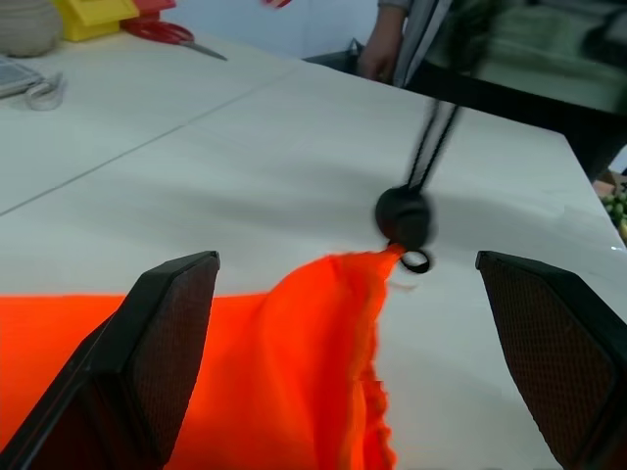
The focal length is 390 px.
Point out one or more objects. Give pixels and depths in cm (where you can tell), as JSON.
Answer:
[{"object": "round black toggle", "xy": [405, 216]}, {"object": "pouch", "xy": [294, 373], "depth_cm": 12.5}]

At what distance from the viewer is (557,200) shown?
37.7 cm

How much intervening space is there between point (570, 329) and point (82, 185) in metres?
0.267

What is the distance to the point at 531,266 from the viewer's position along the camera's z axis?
82 millimetres

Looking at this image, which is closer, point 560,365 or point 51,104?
point 560,365

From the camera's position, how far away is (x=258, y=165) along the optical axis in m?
0.303

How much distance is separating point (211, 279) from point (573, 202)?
407mm

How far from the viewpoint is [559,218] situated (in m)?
0.342

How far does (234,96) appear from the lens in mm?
423

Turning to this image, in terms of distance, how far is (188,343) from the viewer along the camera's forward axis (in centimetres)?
8.0

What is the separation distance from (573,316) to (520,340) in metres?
0.018

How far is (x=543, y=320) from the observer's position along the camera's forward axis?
74 millimetres

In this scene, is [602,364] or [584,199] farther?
[584,199]

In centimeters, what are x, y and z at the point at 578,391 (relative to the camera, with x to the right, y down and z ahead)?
(4.5, 2.6, 6.4)

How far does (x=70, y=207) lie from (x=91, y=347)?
0.200 metres

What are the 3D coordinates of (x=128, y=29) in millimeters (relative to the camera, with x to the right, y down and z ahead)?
(-258, -292, 545)

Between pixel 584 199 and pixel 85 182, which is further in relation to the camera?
pixel 584 199

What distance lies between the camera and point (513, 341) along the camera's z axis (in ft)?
0.277
